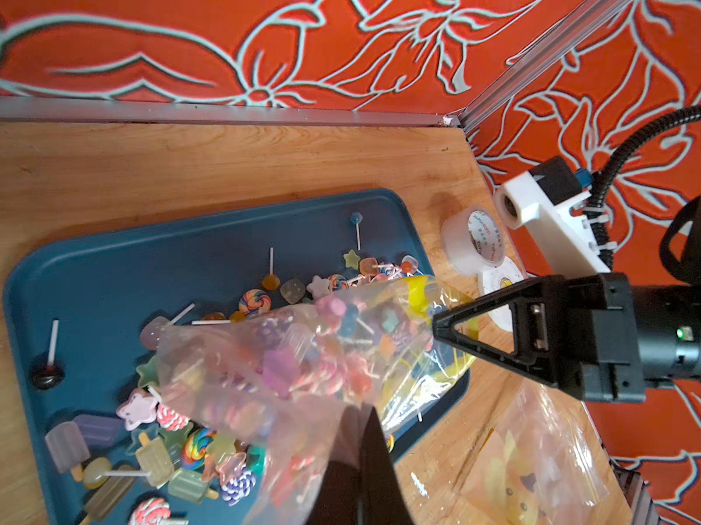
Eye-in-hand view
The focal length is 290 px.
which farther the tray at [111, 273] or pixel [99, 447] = tray at [111, 273]
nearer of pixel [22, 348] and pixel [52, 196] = pixel [22, 348]
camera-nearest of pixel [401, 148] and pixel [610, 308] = pixel [610, 308]
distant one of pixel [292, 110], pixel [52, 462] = pixel [292, 110]
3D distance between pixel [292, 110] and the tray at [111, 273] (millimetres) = 277
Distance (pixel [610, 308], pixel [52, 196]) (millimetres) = 393
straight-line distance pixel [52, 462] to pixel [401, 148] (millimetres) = 475
